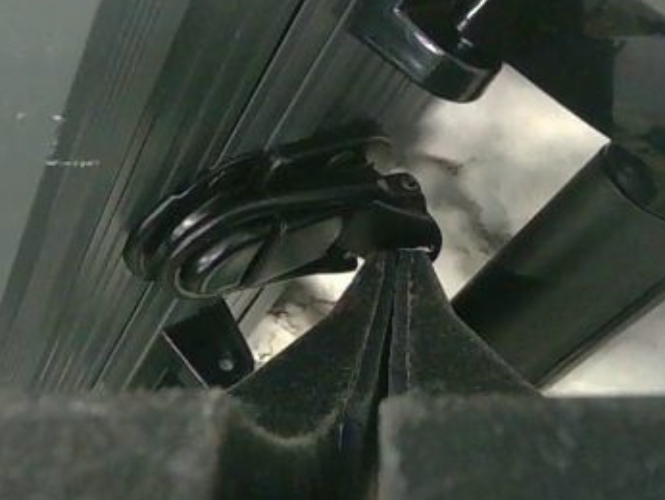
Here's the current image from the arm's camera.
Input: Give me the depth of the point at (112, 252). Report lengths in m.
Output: Its depth is about 0.121 meters.
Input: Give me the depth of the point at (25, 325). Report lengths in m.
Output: Its depth is about 0.125 meters.
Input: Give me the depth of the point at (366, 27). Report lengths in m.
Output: Its depth is about 0.102 meters.
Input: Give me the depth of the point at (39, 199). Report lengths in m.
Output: Its depth is about 0.098 meters.
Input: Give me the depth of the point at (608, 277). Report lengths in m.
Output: Its depth is about 0.122 meters.
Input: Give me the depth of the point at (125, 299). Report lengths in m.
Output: Its depth is about 0.139 meters.
